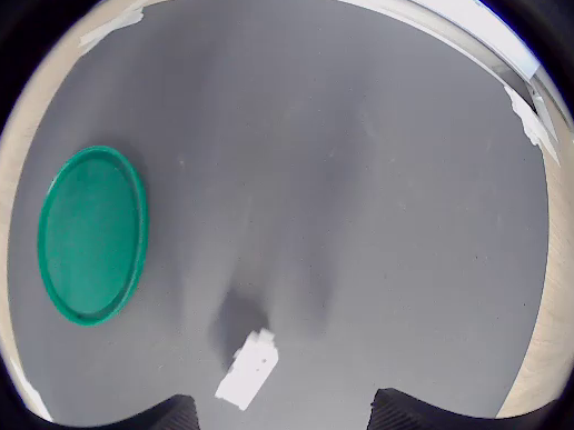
### depth of the point at (373, 27)
About 143 millimeters.

### Would the point at (488, 326) be more than 63 millimeters from the camera in this shot? Reply YES or NO.
YES.

### Estimate depth: the point at (152, 313).
About 114 millimeters.

### what is distance of the point at (207, 26) to the camera
About 139 millimeters.

### Does the gap between the lens and the point at (394, 42) exceed 80 millimeters? Reply YES or NO.
YES.

### what is distance of the point at (434, 422) to the camera
About 46 millimeters.

### How far is the point at (434, 422) away from the point at (238, 152)?
About 119 millimeters.

